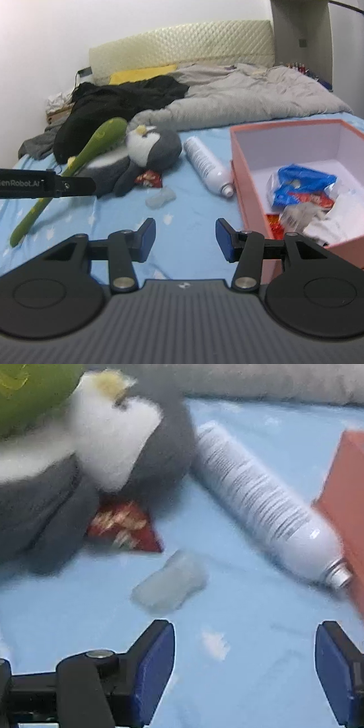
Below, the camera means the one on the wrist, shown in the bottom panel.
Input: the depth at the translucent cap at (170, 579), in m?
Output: The camera sees the translucent cap at (170, 579) at a depth of 0.409 metres.
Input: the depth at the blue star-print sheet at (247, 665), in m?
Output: The camera sees the blue star-print sheet at (247, 665) at a depth of 0.364 metres.
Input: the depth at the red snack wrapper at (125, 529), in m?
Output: The camera sees the red snack wrapper at (125, 529) at a depth of 0.414 metres.
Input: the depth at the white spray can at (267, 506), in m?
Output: The camera sees the white spray can at (267, 506) at a depth of 0.462 metres.
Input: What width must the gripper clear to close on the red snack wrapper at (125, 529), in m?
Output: A grasp on the red snack wrapper at (125, 529) requires a jaw opening of about 0.056 metres.
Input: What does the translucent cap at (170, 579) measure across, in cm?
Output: The width across the translucent cap at (170, 579) works out to 3.6 centimetres.
